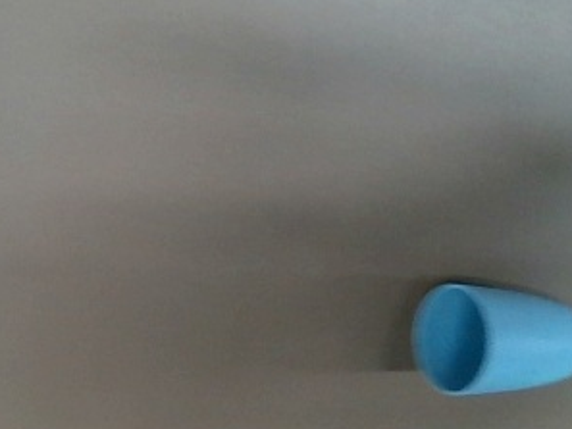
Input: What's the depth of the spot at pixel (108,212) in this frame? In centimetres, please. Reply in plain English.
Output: The z-distance from the camera to the spot at pixel (108,212) is 46.8 cm.
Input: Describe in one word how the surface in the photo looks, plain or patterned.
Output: Plain
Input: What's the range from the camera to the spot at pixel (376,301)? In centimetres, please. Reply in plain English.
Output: In camera coordinates, the spot at pixel (376,301) has a depth of 55.6 cm.
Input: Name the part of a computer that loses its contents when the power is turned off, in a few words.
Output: RAM (main memory)
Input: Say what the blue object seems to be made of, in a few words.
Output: Probably plastic
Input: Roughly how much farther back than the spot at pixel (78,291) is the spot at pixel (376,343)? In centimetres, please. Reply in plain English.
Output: The depth offset of the spot at pixel (376,343) relative to the spot at pixel (78,291) is 9.1 cm.
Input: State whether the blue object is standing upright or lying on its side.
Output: Lying on its side
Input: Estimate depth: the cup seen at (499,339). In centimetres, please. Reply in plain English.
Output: The distance between the camera and the cup seen at (499,339) comes out to 50.5 cm.
